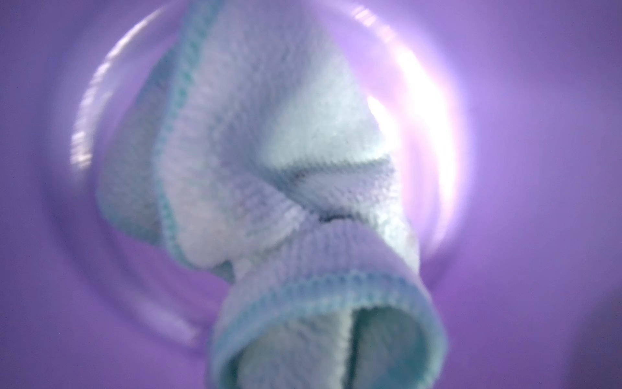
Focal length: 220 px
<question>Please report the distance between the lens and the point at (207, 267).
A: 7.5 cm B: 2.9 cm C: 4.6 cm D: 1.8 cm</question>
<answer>A</answer>
